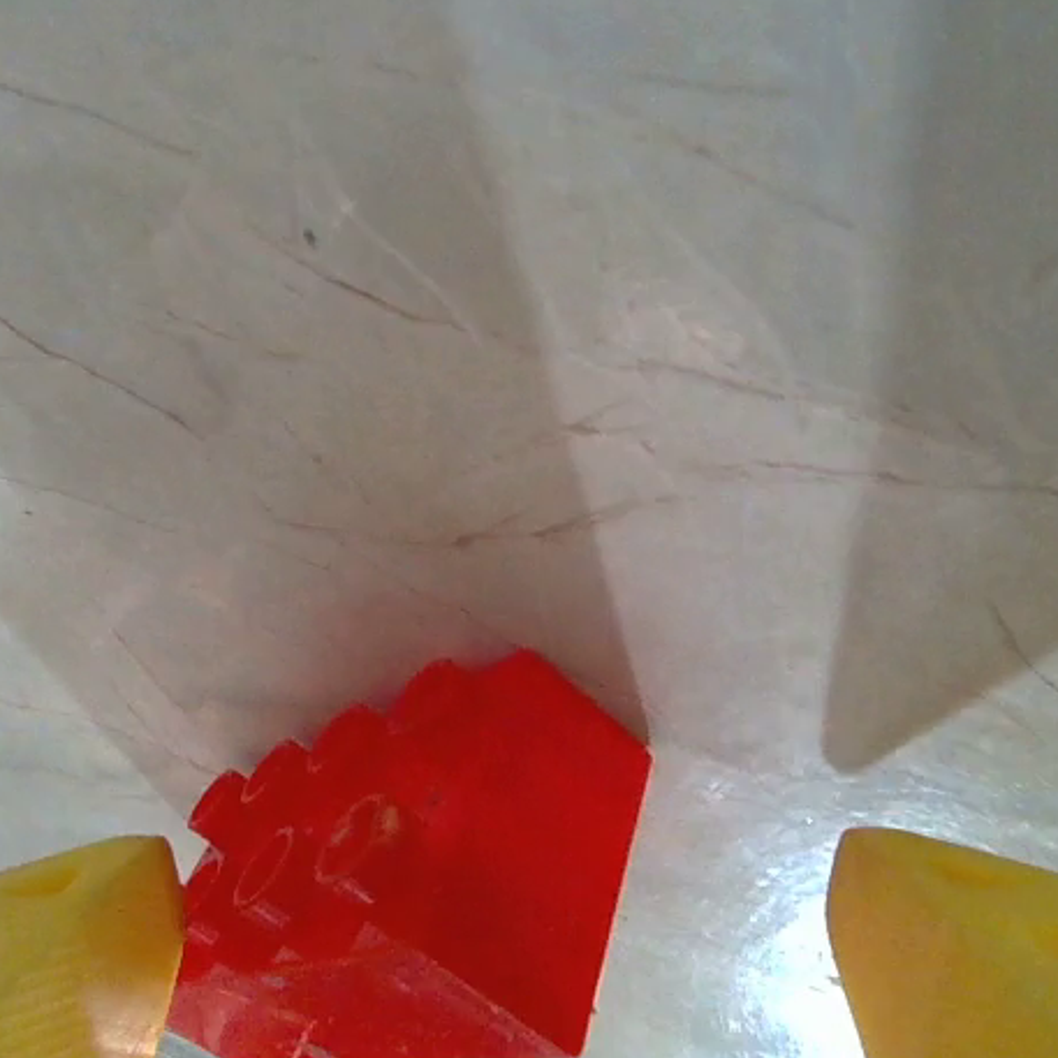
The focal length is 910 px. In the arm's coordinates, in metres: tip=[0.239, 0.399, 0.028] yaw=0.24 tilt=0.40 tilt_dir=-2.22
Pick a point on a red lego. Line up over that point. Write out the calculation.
Red lego: pixel (401, 892)
Where the gripper would land: (501, 878)
Gap right in the picture ≈ -0.006 m
Gap up in the picture ≈ 0.015 m
Picture right, in the arm's axes = (cos(yaw), sin(yaw)) = (cos(0.24), sin(0.24)) = (0.971, 0.238)
Picture up, in the arm's axes = (-sin(yaw), cos(yaw)) = (-0.238, 0.971)
Move = gap right · picture right + gap up · picture up = -0.006 · (0.971, 0.238) + 0.015 · (-0.238, 0.971) = (-0.009, 0.013) m
Goal = tip + move = (0.239, 0.399) + (-0.009, 0.013) = (0.230, 0.412) m
Distance to move = √((-0.009)² + 0.013²) = 0.016 m
Already lined up (within 0.02 m)? 0.016 < 0.02, so yes
